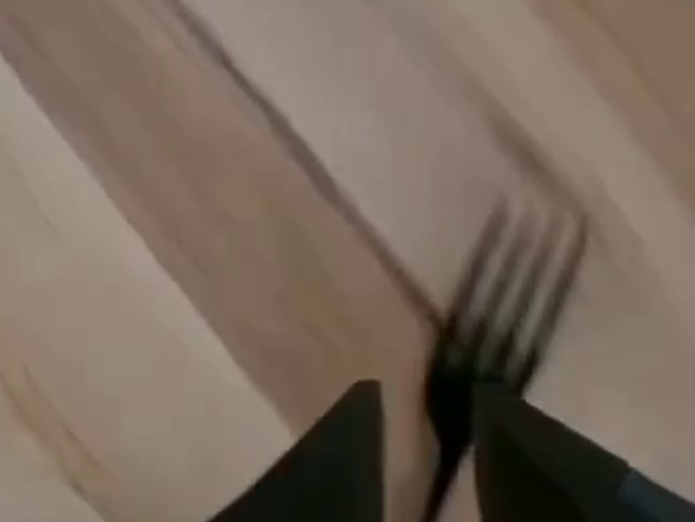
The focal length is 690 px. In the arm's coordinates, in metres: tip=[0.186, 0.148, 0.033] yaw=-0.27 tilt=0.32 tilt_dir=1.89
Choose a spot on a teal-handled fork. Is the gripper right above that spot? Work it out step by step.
Teal-handled fork: at (495, 322)
Spot straight below the gripper: (454, 355)
Offset right in the picture ≈ 0.008 m
Offset up in the picture ≈ 0.007 m
Picture right, in the arm's axes = (cos(yaw), sin(yaw)) = (cos(-0.27), sin(-0.27)) = (0.964, -0.267)
Picture up, in the arm's axes = (-sin(yaw), cos(yaw)) = (0.267, 0.964)
Move = offset right × picture right + offset up × picture up = 0.008 × (0.964, -0.267) + 0.007 × (0.267, 0.964) = (0.010, 0.005) m
New position = tip + move = (0.186, 0.148) + (0.010, 0.005) = (0.196, 0.153) m
Length of the move = √(0.010² + 0.005²) = 0.011 m
Lined up (within 0.02 m)? 0.011 < 0.02, so yes
